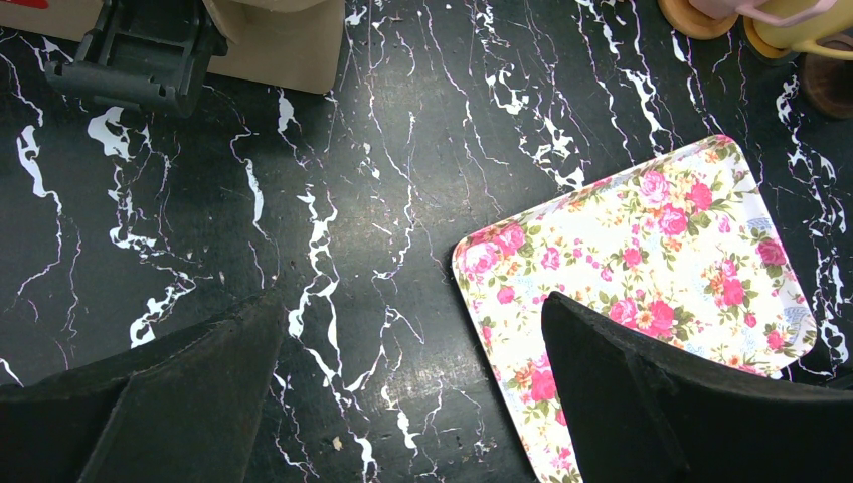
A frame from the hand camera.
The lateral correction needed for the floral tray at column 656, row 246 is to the right.
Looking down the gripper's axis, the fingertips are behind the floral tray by 6.4 in.
